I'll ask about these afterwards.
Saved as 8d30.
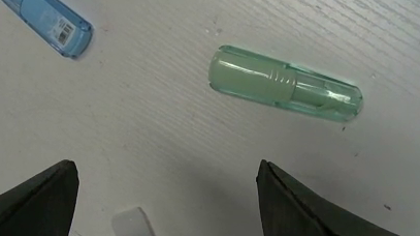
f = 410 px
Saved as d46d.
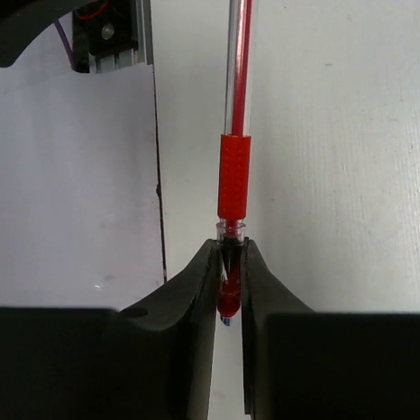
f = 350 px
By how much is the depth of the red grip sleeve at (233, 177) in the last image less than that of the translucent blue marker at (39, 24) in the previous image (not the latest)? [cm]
14.2 cm
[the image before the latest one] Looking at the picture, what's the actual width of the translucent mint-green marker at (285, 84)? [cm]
2.5 cm
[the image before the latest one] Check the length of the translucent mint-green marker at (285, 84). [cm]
8.6 cm
